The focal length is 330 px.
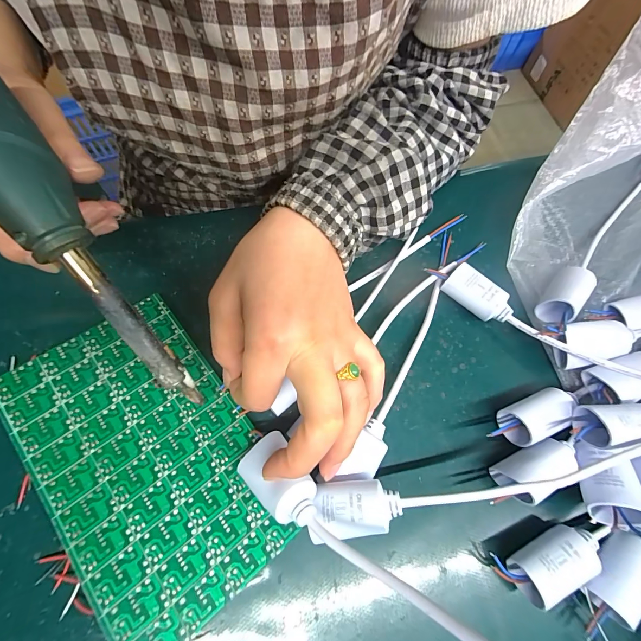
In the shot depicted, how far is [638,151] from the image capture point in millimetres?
259

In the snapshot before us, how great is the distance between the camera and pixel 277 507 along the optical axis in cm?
16.7

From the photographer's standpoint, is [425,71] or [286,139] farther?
[425,71]

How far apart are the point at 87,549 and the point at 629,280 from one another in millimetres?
413

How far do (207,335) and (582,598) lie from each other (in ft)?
0.95

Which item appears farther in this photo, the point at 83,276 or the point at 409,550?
the point at 409,550

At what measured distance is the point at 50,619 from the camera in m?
0.18

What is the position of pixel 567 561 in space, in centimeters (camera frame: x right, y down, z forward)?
(13.5, 13.1, 17.9)

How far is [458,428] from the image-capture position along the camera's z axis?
0.23m

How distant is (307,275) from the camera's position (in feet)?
0.59

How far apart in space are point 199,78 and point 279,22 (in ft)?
0.17

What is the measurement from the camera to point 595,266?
0.28m

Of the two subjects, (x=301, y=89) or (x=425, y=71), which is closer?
(x=301, y=89)

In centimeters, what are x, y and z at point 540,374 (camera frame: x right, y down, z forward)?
(16.9, 4.1, 25.1)

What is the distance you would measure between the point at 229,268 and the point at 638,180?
0.38m

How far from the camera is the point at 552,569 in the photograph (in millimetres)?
178

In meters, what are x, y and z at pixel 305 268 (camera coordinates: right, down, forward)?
(-0.009, -0.029, 0.181)

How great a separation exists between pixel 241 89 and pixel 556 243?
0.886 feet

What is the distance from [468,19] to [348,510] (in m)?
0.31

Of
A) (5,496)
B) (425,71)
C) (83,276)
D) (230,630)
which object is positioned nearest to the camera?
(83,276)

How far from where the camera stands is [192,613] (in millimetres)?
172

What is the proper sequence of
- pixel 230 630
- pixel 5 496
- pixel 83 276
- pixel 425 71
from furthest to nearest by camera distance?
1. pixel 425 71
2. pixel 5 496
3. pixel 230 630
4. pixel 83 276

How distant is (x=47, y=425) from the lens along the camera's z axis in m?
0.20
